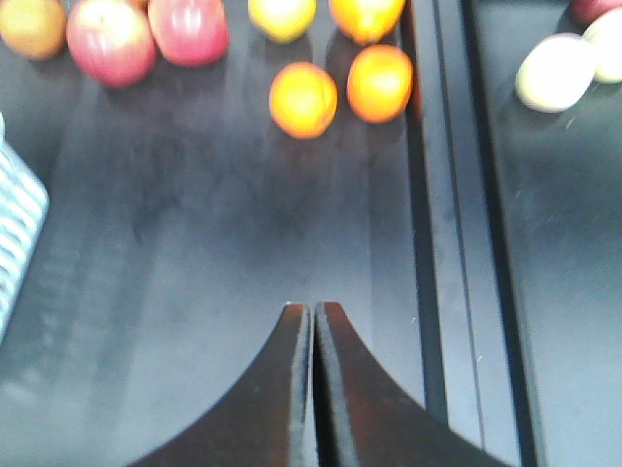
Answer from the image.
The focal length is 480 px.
Q: Using depth, how far is the spot at (597, 366) from the spot at (574, 442)?
A: 7.3 centimetres.
Q: Judging by depth only, is the spot at (241, 280) nearer to the viewer than the spot at (512, 112)? Reply YES or NO.
A: YES.
Q: farther from camera: the spot at (205, 38) than the spot at (468, 296)? Reply YES or NO.
A: YES.
Q: From this vantage point, how far off is the spot at (597, 366)?
A: 44.8 centimetres.
Q: How far do you reckon the spot at (512, 112) is from the spot at (51, 351)?
A: 55.6 centimetres.
